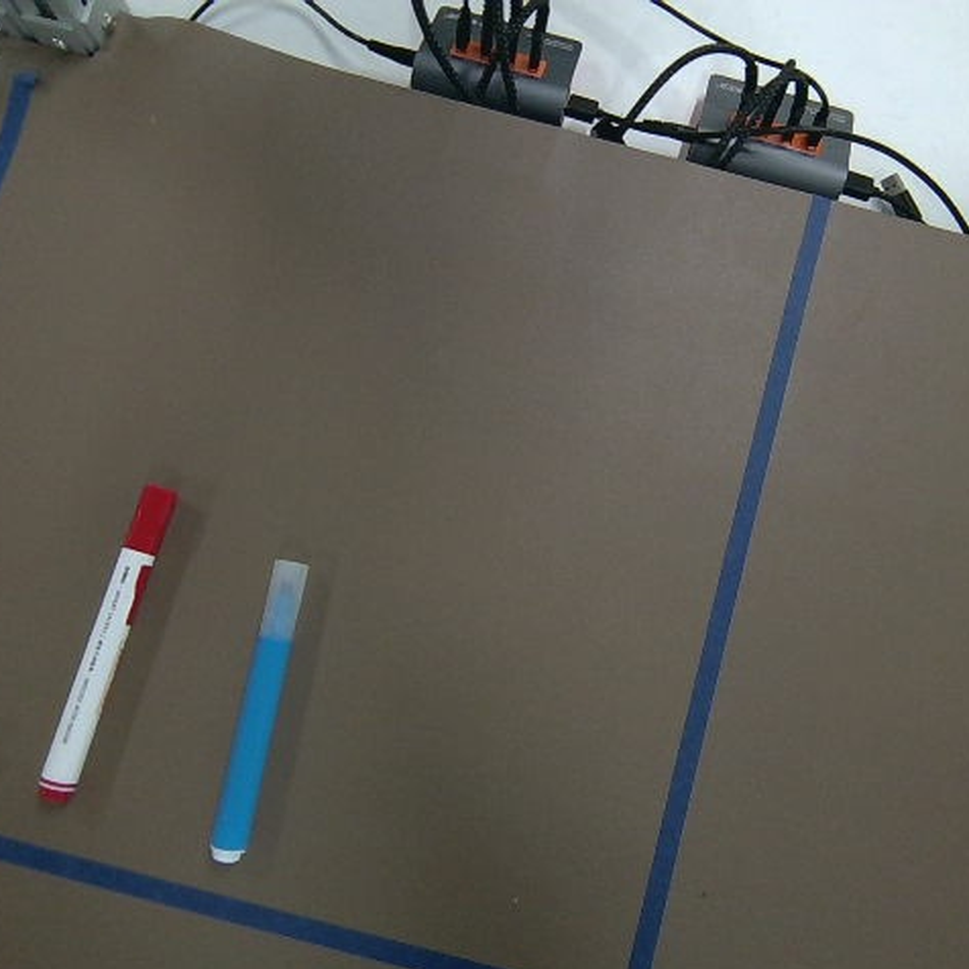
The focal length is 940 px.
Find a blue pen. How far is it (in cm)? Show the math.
Location: (253, 733)
Opposite edges: (226, 861), (290, 563)
Size in pixels = sqrt((290 - 226)^2 + (861 - 563)^2) = 305 px
Actual size ≈ 13.2 cm
Depth = focal length * actual size / size in pixels = 940 * 13.2 / 305 = 40.7 cm
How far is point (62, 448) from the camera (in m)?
0.443
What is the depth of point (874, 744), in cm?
44.0
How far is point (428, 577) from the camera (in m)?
0.442
